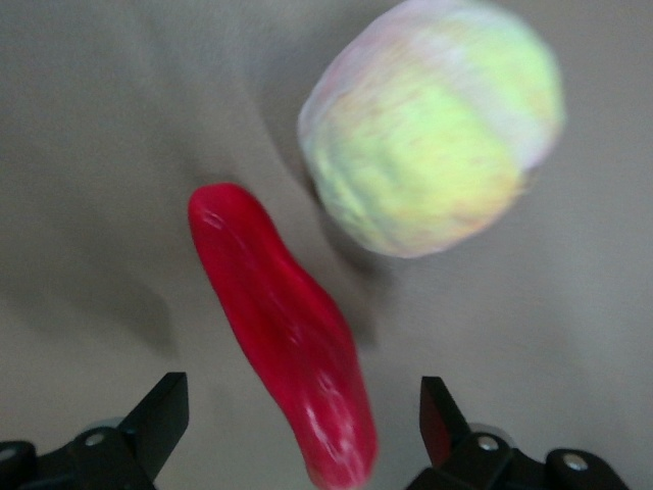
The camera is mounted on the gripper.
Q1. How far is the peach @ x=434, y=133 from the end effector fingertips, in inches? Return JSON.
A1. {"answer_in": 4.6}

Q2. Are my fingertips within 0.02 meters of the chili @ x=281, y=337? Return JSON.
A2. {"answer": false}

